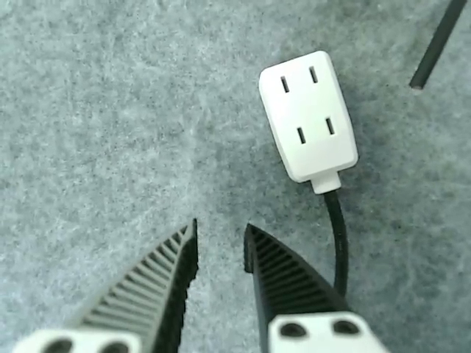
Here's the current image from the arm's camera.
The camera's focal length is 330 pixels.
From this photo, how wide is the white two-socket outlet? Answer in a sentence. The width of the white two-socket outlet is 2.8 cm.
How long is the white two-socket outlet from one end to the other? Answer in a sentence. The true length of the white two-socket outlet, not its pixel size, is 5.1 cm.
